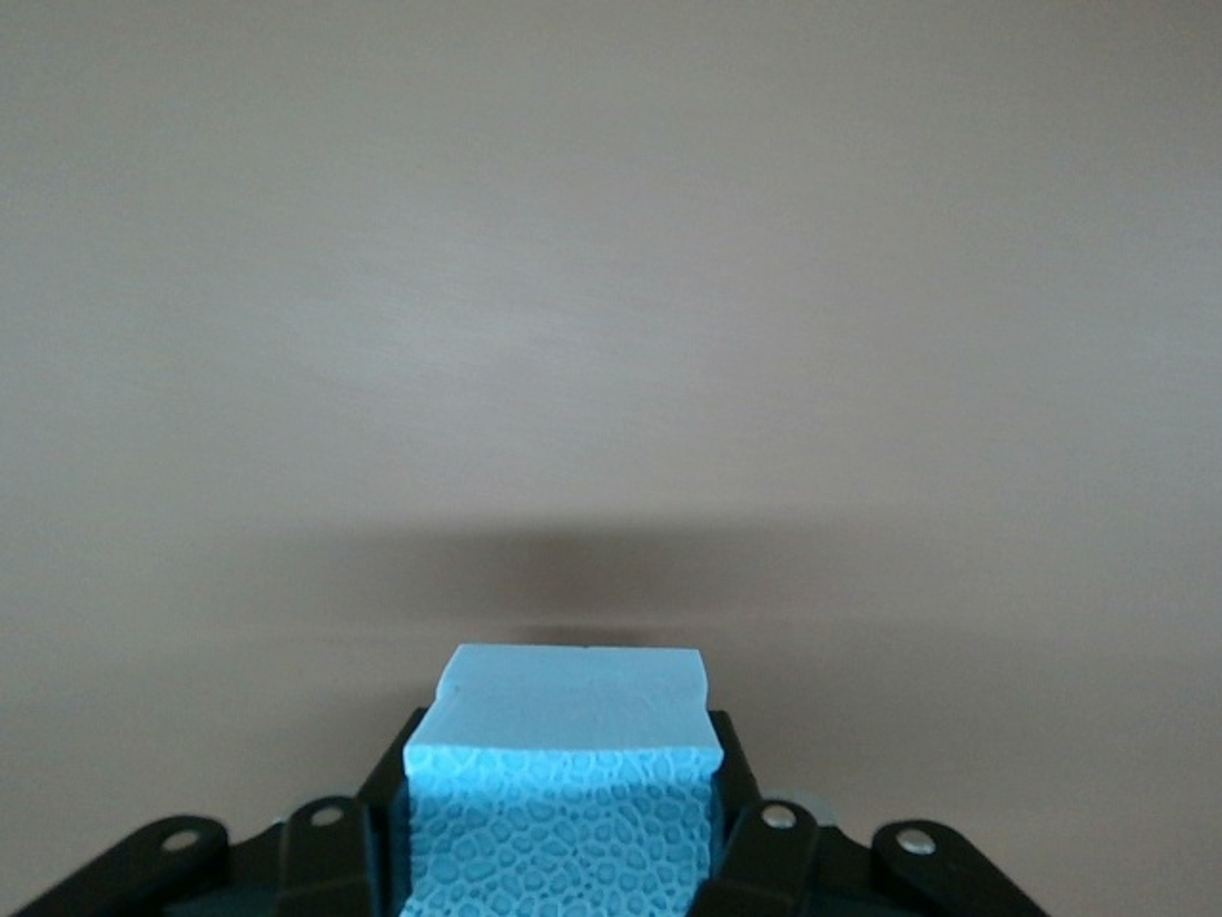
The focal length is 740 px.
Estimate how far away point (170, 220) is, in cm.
22.1
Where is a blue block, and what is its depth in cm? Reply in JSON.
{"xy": [562, 763], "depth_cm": 13.1}
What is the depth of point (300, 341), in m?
0.226
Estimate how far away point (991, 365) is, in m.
0.245
